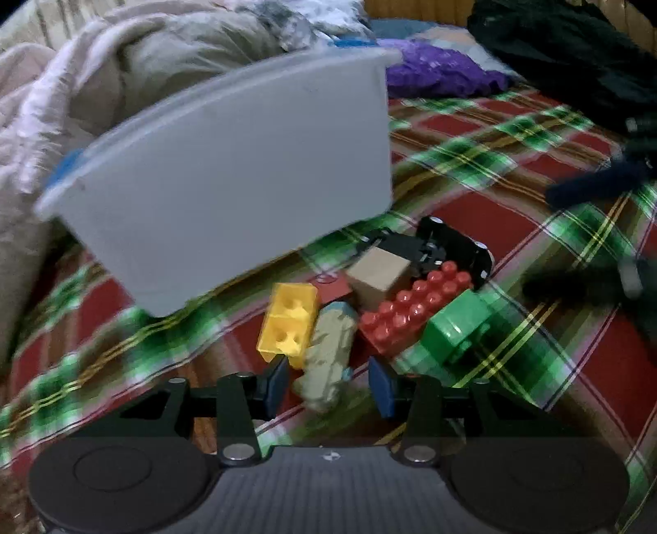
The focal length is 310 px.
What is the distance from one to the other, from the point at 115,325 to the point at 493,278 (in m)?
0.32

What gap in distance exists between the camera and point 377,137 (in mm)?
201

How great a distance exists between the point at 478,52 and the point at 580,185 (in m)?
0.73

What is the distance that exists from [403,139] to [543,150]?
186 millimetres

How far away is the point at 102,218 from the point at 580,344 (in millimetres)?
310

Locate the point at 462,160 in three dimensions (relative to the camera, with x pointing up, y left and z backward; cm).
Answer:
(14.0, -14.3, -28.4)

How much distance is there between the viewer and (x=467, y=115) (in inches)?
14.48

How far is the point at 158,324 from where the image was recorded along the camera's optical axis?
0.730 feet

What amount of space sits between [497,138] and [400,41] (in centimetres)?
43.0

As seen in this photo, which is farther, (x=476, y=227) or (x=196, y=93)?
(x=196, y=93)

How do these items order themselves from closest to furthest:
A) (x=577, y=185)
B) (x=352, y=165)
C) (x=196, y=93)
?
(x=577, y=185) < (x=352, y=165) < (x=196, y=93)

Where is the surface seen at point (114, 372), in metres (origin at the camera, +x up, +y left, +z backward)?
(-0.067, 0.176, -0.200)

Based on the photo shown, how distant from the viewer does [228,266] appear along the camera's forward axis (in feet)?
0.73

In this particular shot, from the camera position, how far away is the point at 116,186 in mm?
137

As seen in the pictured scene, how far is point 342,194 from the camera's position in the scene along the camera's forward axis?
225 millimetres

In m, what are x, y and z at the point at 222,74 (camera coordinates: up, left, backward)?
(0.400, 0.195, -0.435)

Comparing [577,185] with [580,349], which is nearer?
[577,185]

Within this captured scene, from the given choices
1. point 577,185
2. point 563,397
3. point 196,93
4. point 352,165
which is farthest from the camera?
point 196,93

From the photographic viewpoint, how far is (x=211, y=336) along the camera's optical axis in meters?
0.20

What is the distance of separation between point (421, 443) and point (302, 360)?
0.10 metres

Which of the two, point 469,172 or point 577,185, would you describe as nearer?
point 577,185

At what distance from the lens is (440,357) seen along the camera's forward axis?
15.4cm

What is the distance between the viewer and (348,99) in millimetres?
168
